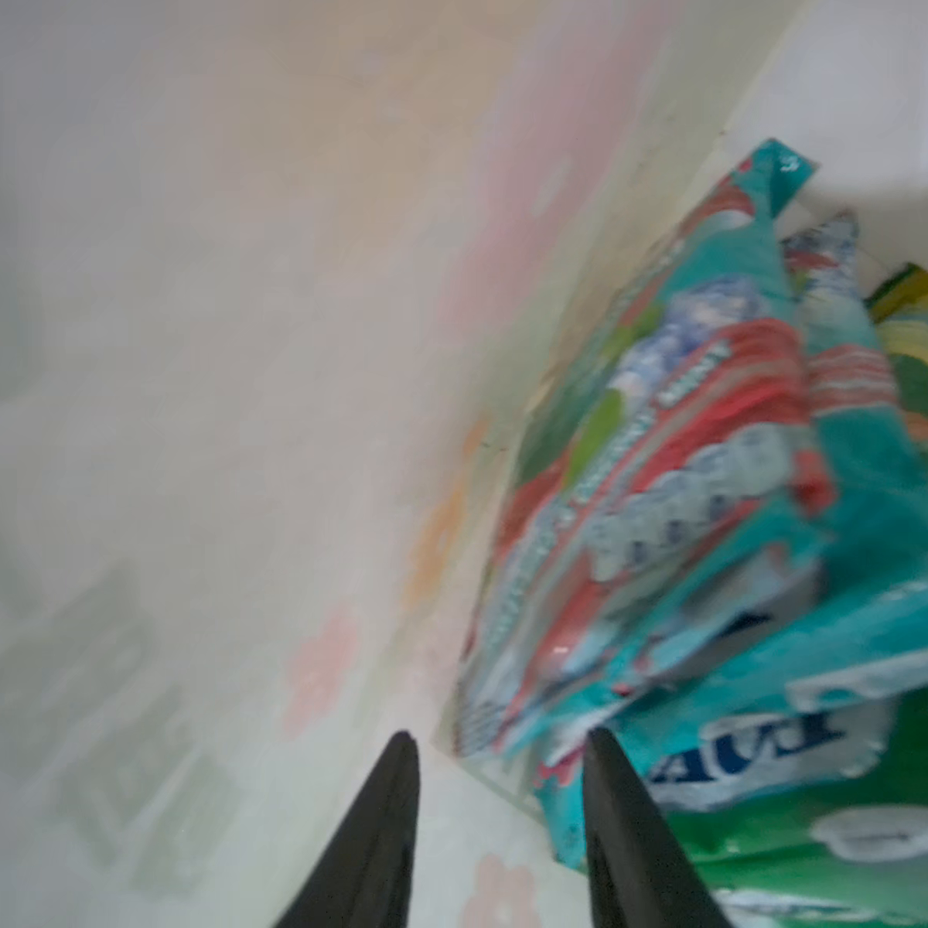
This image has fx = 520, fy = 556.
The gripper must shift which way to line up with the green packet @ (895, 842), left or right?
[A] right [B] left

A

